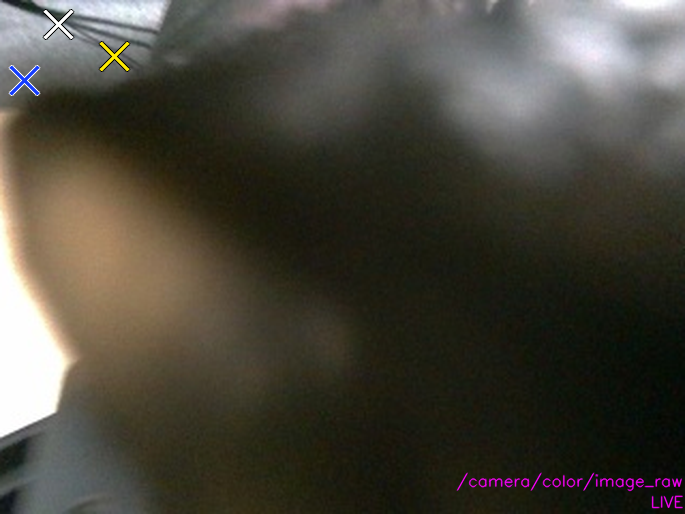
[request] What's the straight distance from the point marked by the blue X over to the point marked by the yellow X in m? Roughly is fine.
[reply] 0.2 meters
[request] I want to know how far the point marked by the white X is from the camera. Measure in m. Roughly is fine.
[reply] 1.3 meters
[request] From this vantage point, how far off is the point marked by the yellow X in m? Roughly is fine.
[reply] 1.3 meters
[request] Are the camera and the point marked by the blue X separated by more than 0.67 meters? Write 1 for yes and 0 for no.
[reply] 1
